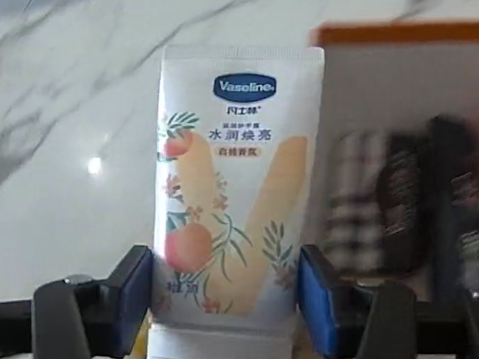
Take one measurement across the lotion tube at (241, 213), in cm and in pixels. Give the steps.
True span: about 3.7 cm
Opposite edges: (154, 209), (304, 217)
Span in the image = sqrt((304 - 154)^2 + (217 - 209)^2) = 150 px
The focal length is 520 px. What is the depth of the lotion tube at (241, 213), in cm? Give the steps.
Depth = focal length * true span / span in the image = 520 * 3.7 / 150 = 12.8 cm
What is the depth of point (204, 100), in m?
0.126
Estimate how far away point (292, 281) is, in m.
0.122
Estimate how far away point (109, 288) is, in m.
0.100
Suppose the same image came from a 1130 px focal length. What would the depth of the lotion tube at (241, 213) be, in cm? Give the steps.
Depth = focal length * true span / span in the image = 1130 * 3.7 / 150 = 27.9 cm
